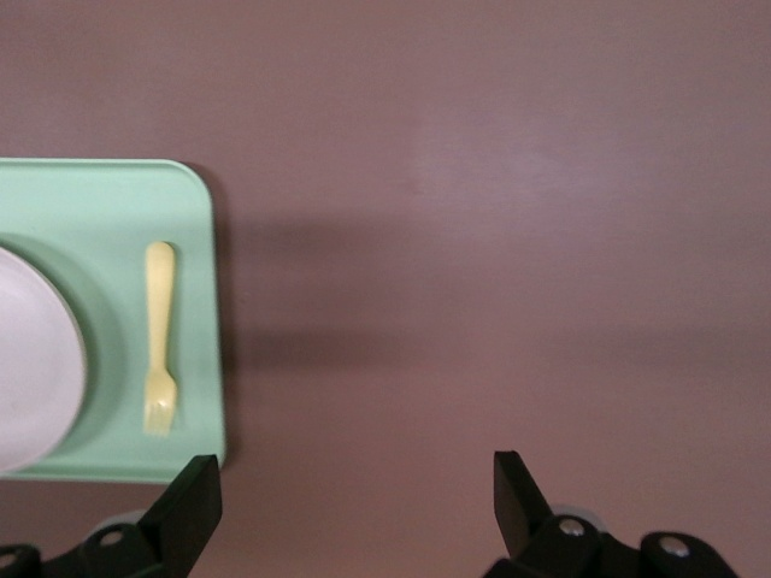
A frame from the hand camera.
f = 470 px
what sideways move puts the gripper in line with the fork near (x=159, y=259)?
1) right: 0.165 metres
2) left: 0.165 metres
2
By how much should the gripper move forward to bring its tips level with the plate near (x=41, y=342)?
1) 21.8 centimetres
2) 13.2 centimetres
1
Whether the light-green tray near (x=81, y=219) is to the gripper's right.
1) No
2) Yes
1
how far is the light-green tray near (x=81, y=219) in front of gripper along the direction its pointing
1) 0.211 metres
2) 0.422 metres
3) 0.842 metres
1
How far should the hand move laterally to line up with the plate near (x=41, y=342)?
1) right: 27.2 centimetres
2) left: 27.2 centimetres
2
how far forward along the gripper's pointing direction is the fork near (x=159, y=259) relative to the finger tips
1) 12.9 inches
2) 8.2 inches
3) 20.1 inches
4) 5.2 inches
2
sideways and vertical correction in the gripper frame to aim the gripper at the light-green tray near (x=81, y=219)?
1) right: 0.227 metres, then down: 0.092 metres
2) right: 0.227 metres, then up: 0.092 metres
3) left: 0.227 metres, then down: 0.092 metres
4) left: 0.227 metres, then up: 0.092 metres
4
